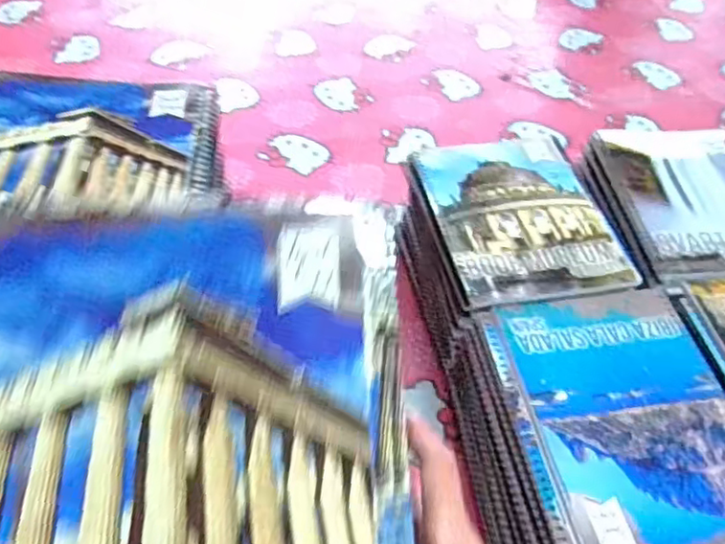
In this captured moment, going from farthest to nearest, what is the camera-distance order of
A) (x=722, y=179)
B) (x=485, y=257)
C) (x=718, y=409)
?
(x=722, y=179) > (x=485, y=257) > (x=718, y=409)

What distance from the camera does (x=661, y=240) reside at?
0.568 meters

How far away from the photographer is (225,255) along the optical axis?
9.77 inches

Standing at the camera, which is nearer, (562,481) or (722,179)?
(562,481)

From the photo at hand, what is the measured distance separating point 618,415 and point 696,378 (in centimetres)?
7.6

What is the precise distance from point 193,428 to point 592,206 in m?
0.467

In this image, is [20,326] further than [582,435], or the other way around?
[582,435]

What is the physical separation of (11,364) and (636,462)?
378mm

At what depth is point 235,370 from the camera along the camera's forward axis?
0.236 meters

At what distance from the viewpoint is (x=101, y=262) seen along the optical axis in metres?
0.242

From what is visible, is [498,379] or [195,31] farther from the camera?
[195,31]

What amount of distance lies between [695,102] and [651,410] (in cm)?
65.1

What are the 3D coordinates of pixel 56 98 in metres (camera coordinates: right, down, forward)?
(-0.215, -0.122, 0.448)

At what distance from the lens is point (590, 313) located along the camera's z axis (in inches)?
19.92

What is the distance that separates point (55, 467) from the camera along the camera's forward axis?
222 mm

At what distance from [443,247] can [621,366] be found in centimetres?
17.4

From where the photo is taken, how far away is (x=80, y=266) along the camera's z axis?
0.788ft

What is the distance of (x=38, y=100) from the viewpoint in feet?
1.447

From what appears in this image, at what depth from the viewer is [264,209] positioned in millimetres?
259

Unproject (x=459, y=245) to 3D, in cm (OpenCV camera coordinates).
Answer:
(8.3, -2.3, 55.1)

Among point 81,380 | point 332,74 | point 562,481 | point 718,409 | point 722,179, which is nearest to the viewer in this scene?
point 81,380

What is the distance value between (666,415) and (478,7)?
0.846 metres

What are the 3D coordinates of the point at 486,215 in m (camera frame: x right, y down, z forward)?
(0.111, -0.051, 0.574)
